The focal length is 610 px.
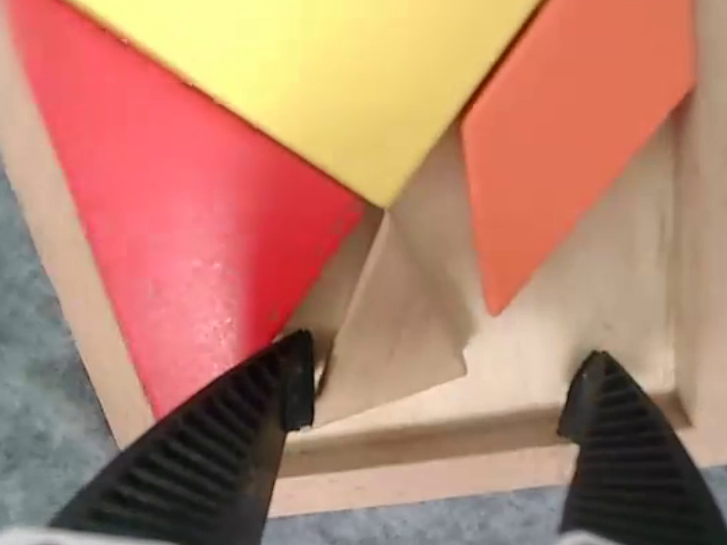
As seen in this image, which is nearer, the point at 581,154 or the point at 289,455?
the point at 581,154

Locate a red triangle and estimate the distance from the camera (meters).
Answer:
(180, 227), 0.106 meters

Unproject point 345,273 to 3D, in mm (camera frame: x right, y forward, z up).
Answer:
(-3, 113, 0)

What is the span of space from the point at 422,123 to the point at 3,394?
0.11 meters

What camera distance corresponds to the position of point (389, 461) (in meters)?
0.12

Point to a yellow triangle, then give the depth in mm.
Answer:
(315, 54), 94 mm

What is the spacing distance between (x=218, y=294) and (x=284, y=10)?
50mm

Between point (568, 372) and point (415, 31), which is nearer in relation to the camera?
point (415, 31)

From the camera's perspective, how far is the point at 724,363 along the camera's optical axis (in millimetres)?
111

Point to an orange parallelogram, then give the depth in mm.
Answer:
(573, 119), 95 mm

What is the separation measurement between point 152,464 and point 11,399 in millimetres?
67

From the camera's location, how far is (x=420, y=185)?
0.350ft

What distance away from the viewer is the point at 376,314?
0.11 m

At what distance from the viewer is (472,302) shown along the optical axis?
0.11m

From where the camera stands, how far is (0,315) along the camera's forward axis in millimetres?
126

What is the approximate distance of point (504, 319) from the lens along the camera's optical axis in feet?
0.38

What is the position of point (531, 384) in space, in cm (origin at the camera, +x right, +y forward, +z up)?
(3.3, 12.0, -2.2)

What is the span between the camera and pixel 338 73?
0.311ft

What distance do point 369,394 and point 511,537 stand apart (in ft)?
0.16
